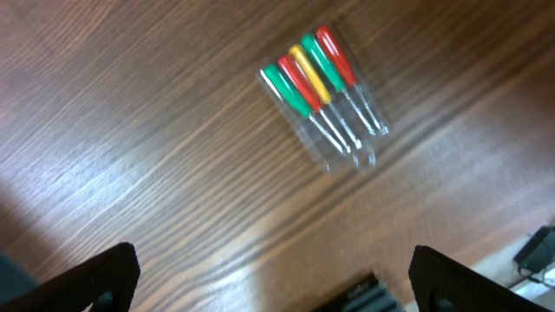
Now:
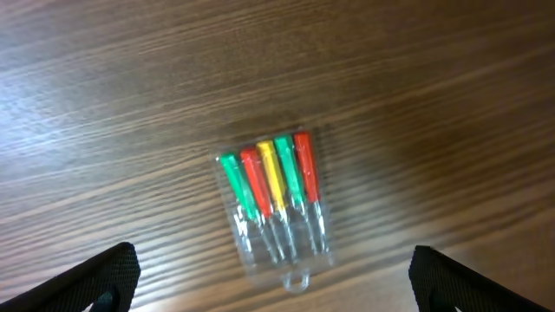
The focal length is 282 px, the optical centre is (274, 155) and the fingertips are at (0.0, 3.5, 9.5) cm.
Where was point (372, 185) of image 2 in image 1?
[400, 53]
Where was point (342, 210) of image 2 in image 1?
[383, 85]
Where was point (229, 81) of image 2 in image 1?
[249, 13]
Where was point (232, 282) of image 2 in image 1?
[313, 184]
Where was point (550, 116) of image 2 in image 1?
out of view
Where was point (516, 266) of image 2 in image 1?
out of view
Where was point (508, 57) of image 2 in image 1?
out of view
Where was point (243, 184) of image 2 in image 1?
[291, 90]
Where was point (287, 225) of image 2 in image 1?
[339, 116]
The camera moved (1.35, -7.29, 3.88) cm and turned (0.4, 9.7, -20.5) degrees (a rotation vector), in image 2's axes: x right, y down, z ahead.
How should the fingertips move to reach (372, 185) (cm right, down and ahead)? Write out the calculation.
In image 1: (400, 53)
Lens distortion: small
Without the rotation = (400, 53) rotated by (-0.4, -9.7, 20.5) degrees = (372, 101)
Shift in y = 101 - 185 = -84 px
Pixels from centre = 101 - 155 = -54 px
Depth = (focal length · move down - pixels from centre · move ahead) / shift = (282 · (-7.29) - (-54) · 3.88) / (-84) = (-2055.78 - (-209.52)) / (-84) = -1846.26 / (-84) = 22.0 cm
Right of the camera = (x - centre x) · depth / focal length = (372 - 274) · 22.0 / 282 = 7.6 cm
Down from the camera = (y - centre y) · depth / focal length = (185 - 155) · 22.0 / 282 = 2.3 cm
Offset = (right, down, depth) - fingertips = (7.6, 2.3, 22.0) - (0.0, 3.5, 9.5) = (7.6, -1.2, 12.5) cm
Between the fingers? no
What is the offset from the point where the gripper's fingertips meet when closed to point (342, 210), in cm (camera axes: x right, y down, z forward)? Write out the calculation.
In image 1: (383, 85)
Lens distortion: small
Without the rotation = (383, 85) rotated by (-0.4, -9.7, 20.5) degrees = (348, 123)
Shift in y = 123 - 210 = -87 px
Pixels from centre = 123 - 155 = -32 px
Depth = (focal length · move down - pixels from centre · move ahead) / shift = (282 · (-7.29) - (-32) · 3.88) / (-87) = (-2055.78 - (-124.16)) / (-87) = -1931.62 / (-87) = 22.2 cm
Right of the camera = (x - centre x) · depth / focal length = (342 - 274) · 22.2 / 282 = 5.4 cm
Down from the camera = (y - centre y) · depth / focal length = (210 - 155) · 22.2 / 282 = 4.3 cm
Offset = (right, down, depth) - fingertips = (5.4, 4.3, 22.2) - (0.0, 3.5, 9.5) = (5.4, 0.8, 12.7) cm
Between the fingers? no
